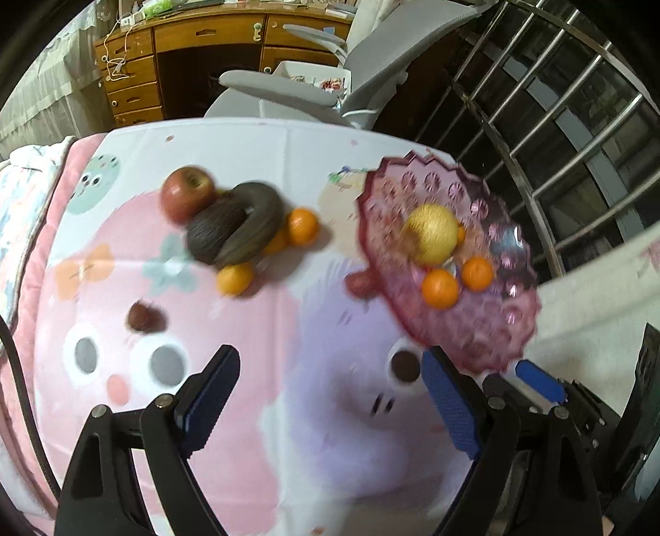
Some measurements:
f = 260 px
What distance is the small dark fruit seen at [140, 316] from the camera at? 19 cm.
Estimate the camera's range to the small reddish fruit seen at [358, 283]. 25 cm.
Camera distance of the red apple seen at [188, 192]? 22 cm.
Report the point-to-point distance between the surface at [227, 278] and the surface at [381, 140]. 34 cm.
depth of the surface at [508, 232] 31 cm.
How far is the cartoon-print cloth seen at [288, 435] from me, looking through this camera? 20 cm.
